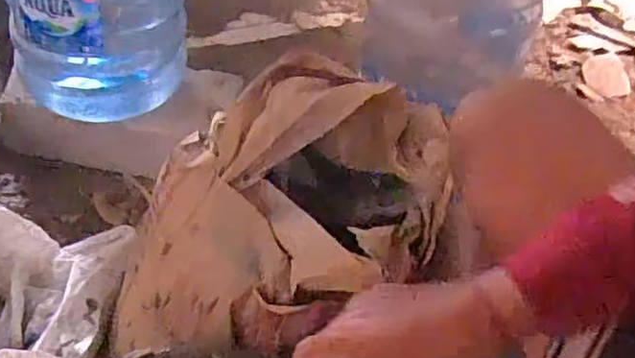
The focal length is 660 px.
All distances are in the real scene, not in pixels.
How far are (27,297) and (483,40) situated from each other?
0.71m

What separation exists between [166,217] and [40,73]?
369mm

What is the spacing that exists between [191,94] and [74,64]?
18.0 centimetres

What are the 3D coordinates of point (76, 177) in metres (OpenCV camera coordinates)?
(-0.357, -0.003, 0.945)

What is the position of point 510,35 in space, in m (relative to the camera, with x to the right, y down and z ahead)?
(0.272, -0.205, 0.987)

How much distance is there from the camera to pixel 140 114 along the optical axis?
3.075 ft

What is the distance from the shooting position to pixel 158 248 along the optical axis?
0.65m

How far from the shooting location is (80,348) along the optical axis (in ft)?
2.28

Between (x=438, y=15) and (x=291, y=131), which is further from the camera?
(x=438, y=15)

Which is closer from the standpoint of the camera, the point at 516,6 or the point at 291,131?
the point at 291,131

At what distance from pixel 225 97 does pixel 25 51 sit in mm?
292

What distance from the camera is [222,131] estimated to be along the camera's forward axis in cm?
68.3

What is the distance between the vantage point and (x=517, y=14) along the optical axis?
0.96m

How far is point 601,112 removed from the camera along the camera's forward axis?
52.29 inches

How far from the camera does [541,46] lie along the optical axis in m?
1.46

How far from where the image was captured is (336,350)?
462 mm

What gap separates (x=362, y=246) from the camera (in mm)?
589

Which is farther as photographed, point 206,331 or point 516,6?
point 516,6

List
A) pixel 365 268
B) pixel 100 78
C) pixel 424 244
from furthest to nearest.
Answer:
pixel 100 78 > pixel 424 244 > pixel 365 268

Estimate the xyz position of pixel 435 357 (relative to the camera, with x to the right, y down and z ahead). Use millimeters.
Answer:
(76, 117, 444)

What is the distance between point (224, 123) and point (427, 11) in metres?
0.39

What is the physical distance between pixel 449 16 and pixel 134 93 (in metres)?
0.45

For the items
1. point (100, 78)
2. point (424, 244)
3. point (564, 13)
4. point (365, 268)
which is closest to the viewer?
point (365, 268)
